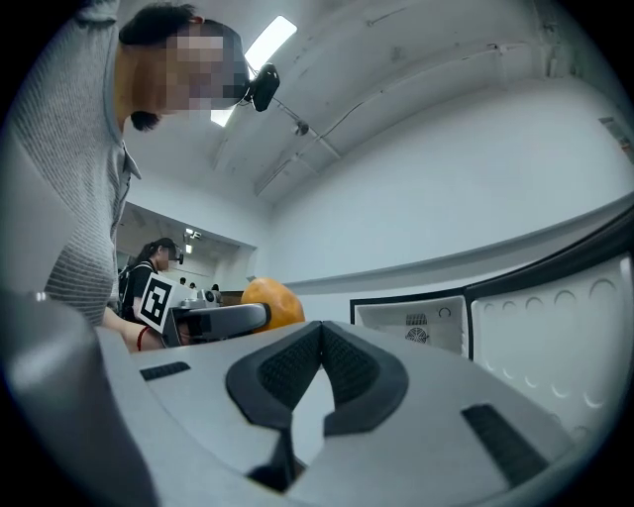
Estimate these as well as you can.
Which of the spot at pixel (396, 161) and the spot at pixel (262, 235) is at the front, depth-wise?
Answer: spot at pixel (396, 161)
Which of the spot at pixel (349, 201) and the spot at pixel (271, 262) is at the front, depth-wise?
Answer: spot at pixel (349, 201)
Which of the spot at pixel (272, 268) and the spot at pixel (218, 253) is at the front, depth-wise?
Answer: spot at pixel (272, 268)
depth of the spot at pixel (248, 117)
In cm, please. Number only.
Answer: 139
